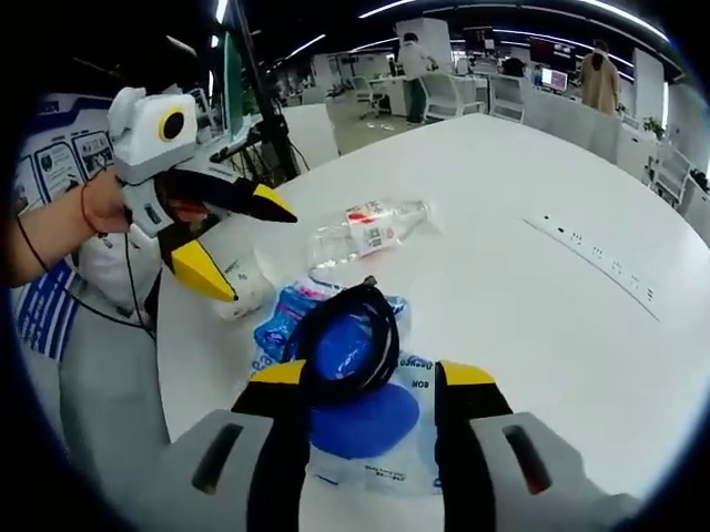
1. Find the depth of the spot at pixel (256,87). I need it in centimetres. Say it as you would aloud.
Forty-one centimetres
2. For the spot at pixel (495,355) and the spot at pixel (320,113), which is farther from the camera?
The spot at pixel (320,113)
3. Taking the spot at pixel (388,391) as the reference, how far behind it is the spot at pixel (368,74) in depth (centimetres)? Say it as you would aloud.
Three hundred sixty-nine centimetres
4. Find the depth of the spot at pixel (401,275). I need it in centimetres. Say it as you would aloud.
Twenty-six centimetres
